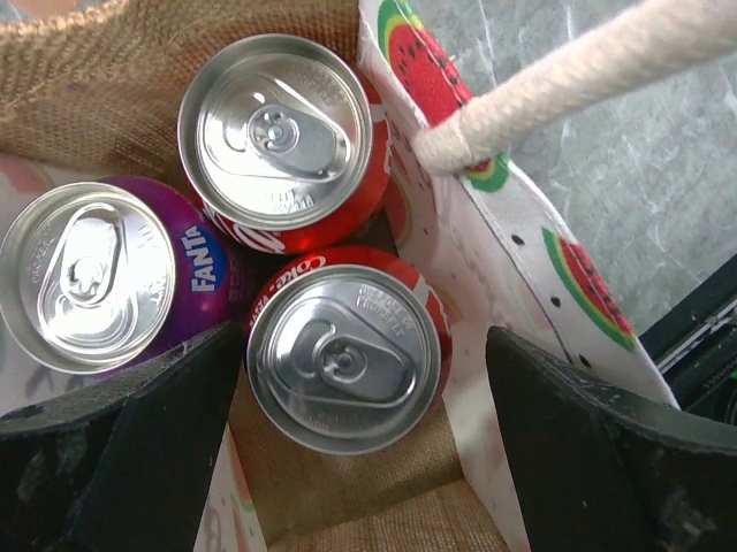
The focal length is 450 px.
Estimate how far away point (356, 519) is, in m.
0.239
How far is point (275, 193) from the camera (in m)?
0.125
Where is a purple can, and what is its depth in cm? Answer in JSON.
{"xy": [116, 270], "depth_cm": 12.5}
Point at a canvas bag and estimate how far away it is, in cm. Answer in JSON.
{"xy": [93, 81], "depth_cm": 11.1}
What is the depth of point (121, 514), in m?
0.074
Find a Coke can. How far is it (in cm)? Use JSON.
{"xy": [282, 131], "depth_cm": 12.3}
